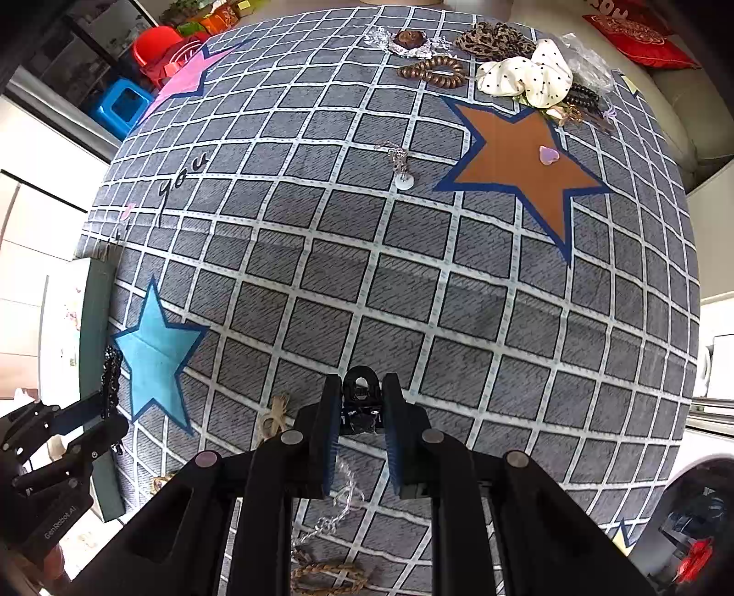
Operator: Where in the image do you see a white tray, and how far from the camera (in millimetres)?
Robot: Not in this picture
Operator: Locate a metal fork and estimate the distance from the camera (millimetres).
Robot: No metal fork in view
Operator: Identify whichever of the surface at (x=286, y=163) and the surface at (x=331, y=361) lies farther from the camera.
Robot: The surface at (x=286, y=163)
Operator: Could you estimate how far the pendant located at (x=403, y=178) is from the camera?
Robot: ~167 mm
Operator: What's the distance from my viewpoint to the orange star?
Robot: ~162 mm
